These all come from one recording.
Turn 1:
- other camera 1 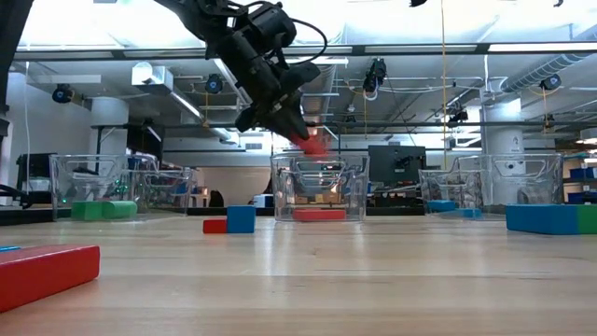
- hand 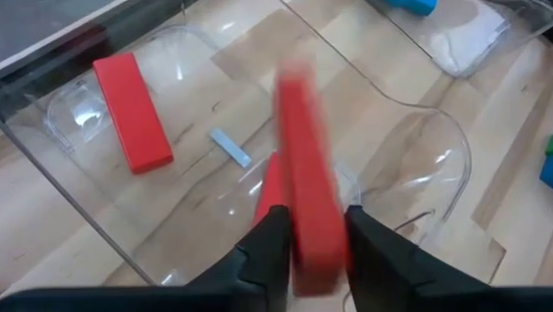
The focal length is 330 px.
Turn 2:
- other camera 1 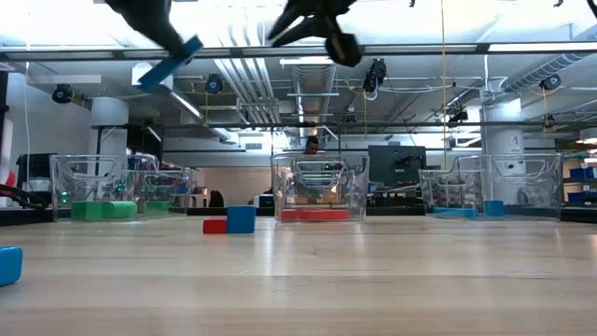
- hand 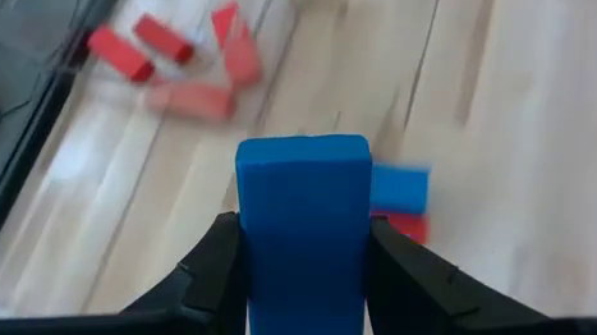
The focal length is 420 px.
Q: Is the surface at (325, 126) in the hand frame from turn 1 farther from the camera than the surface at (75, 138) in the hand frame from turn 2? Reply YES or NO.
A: NO.
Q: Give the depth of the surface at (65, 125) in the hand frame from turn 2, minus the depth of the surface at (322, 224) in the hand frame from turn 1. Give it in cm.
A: 33.3
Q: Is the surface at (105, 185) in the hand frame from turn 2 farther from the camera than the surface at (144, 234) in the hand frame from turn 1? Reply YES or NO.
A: YES.
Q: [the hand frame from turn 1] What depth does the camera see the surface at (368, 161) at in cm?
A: 28.1
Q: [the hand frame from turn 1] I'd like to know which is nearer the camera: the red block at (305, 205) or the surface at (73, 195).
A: red block at (305, 205)
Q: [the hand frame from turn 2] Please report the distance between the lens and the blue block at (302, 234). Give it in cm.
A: 9.1
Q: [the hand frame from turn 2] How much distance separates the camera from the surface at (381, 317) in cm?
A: 9.2
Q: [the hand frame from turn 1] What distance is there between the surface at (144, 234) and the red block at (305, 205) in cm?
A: 16.7
